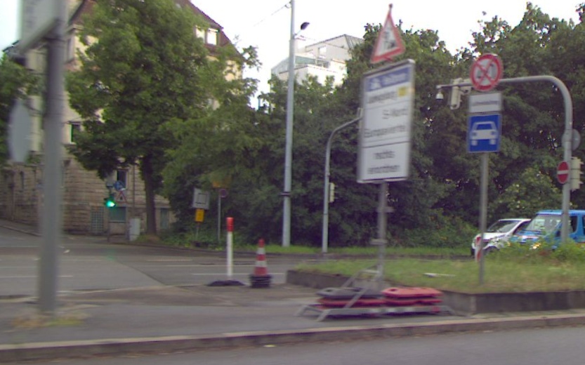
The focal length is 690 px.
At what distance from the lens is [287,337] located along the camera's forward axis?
26.9 feet

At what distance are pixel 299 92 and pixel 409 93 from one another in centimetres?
2853

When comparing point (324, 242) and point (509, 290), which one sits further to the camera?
point (324, 242)

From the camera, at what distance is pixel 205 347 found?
7.65 m

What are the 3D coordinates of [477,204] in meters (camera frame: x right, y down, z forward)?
(10.69, 1.20, 38.84)

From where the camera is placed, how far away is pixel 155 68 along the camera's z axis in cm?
4469

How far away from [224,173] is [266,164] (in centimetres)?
214

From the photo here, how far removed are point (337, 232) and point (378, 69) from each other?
84.4ft

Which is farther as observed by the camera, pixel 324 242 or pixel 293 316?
pixel 324 242

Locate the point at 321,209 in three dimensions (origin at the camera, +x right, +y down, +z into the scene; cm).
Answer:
(146, 128, 3404)

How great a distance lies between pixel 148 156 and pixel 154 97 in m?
3.45

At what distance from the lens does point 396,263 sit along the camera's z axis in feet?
46.4

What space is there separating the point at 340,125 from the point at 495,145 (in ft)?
76.6

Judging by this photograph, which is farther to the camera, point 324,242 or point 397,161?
point 324,242

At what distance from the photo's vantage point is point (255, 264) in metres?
15.0

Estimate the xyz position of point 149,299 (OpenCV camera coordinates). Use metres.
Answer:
(-2.30, 1.85, 11.66)

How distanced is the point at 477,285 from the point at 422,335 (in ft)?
6.93

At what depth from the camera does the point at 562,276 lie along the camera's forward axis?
1176cm

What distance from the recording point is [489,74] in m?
11.1

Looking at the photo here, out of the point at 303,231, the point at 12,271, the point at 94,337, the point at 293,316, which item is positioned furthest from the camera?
the point at 303,231

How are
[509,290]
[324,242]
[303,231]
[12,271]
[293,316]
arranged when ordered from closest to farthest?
[293,316] → [509,290] → [12,271] → [324,242] → [303,231]

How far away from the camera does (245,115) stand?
34982 millimetres

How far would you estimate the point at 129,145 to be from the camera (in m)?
43.7
